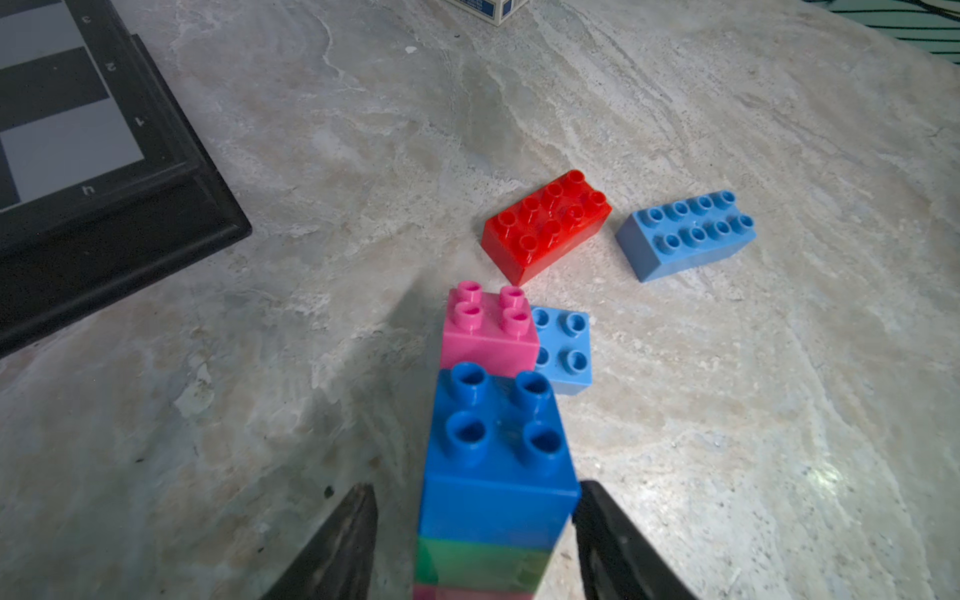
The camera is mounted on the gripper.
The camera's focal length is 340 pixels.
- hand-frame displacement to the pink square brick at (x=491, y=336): Right: 1 cm, up: 3 cm, forward: 3 cm.
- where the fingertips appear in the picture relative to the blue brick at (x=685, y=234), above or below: Below.
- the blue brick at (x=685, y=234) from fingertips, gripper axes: Right: 11 cm, up: 4 cm, forward: 11 cm.
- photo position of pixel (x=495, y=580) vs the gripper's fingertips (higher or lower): Lower.
